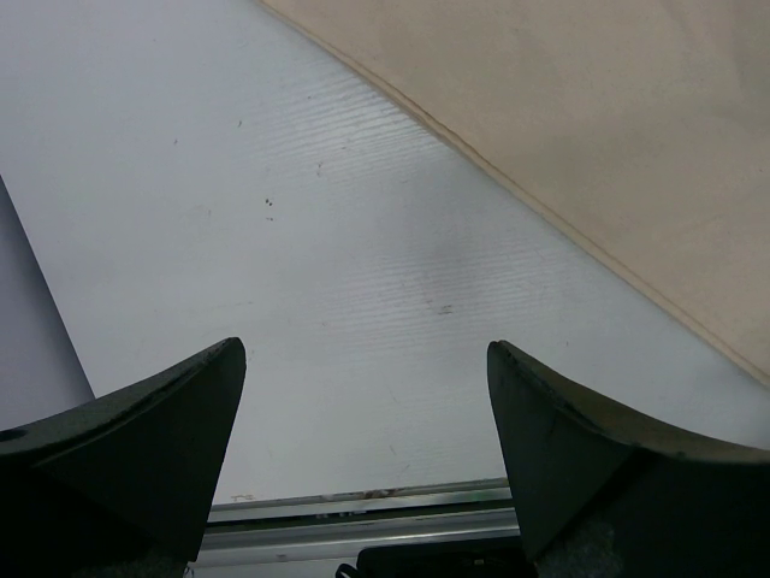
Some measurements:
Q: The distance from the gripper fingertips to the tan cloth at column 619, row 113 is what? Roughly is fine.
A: The fingertips are 21 cm from the tan cloth at column 619, row 113.
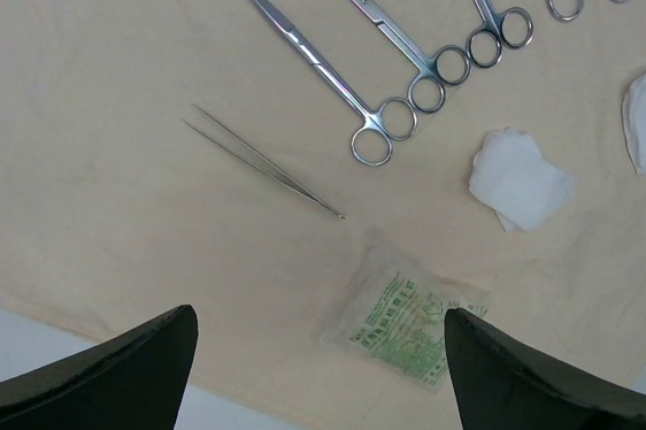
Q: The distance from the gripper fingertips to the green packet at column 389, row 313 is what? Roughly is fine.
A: The fingertips are 19 cm from the green packet at column 389, row 313.
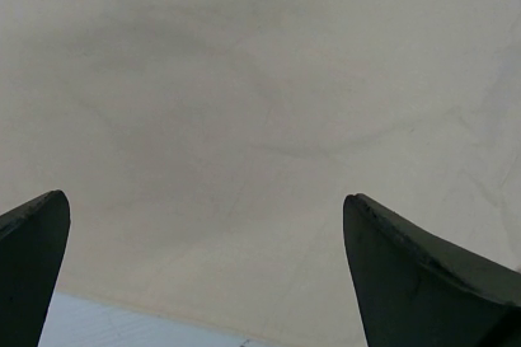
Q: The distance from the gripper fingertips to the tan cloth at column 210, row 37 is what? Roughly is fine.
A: The fingertips are 17 cm from the tan cloth at column 210, row 37.
